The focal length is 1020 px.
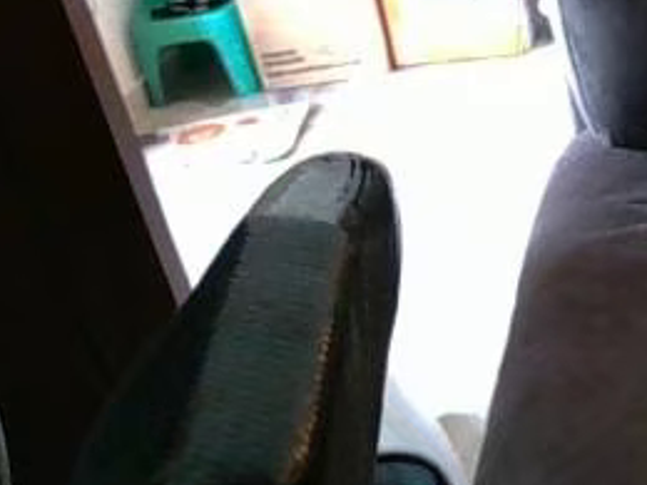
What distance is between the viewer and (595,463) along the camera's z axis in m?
0.462

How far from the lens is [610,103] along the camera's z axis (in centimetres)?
74.4

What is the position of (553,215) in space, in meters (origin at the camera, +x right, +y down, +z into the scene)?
(0.167, -0.020, 0.721)

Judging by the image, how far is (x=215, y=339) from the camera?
0.068 m

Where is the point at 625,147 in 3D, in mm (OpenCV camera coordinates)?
(232, -72, 749)

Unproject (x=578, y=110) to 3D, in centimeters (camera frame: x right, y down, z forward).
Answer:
(20.7, -10.7, 79.6)

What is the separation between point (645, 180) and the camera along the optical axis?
2.306 feet

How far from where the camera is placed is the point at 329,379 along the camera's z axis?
0.066m

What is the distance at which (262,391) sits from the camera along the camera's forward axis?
6.5cm

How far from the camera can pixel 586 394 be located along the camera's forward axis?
509mm

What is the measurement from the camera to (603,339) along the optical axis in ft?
1.786

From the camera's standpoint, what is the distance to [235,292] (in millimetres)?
72
